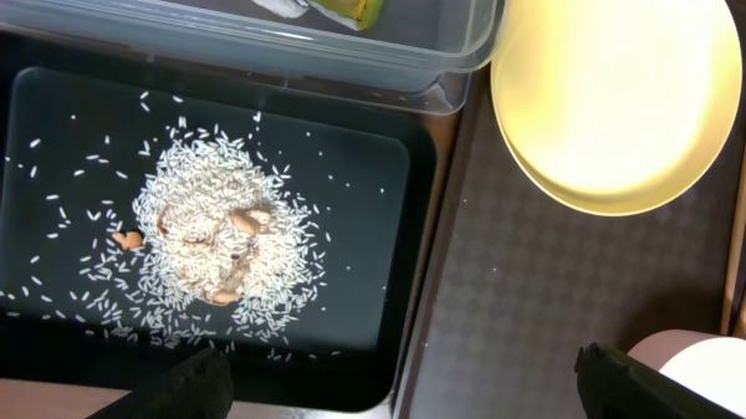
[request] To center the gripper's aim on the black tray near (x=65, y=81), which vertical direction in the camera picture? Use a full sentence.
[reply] To be aimed dead at the black tray near (x=65, y=81), I should move in my camera view up.
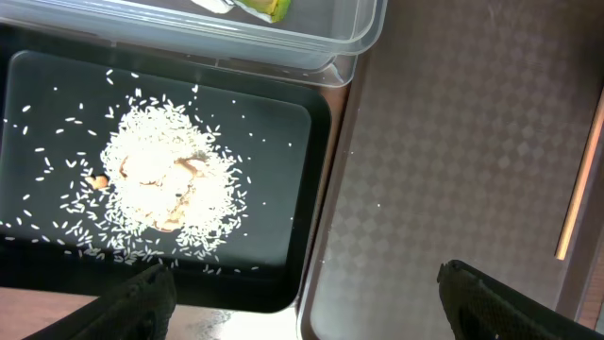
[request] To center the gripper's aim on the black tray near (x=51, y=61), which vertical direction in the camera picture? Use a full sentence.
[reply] To be aimed dead at the black tray, I should move in my camera view up.
